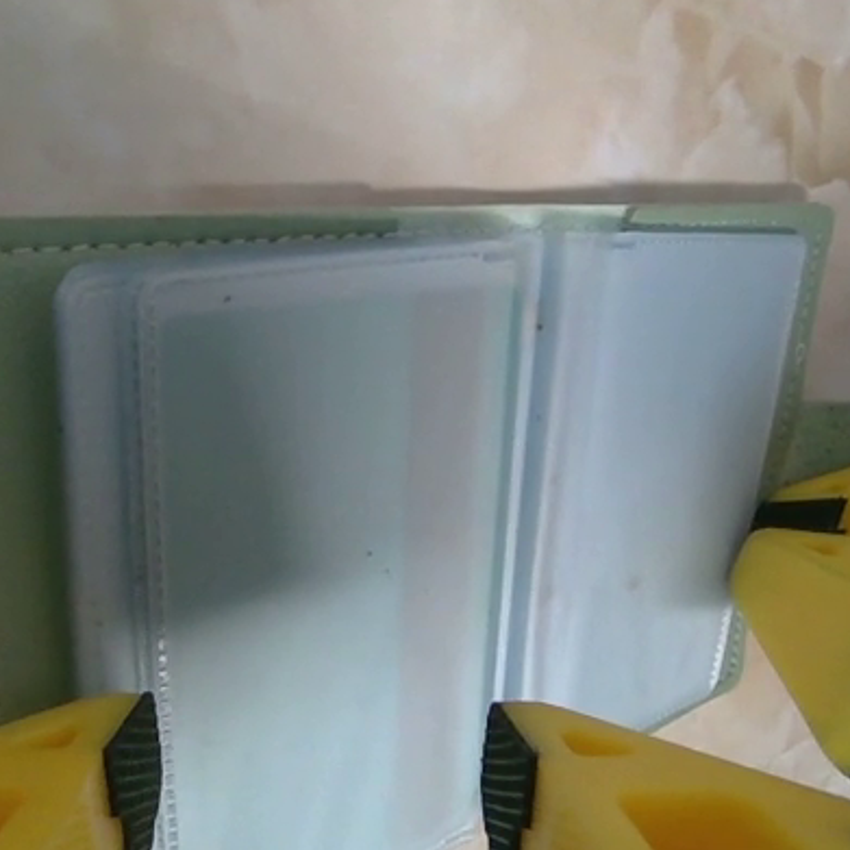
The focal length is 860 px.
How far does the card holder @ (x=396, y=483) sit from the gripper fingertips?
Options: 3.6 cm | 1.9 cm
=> 3.6 cm
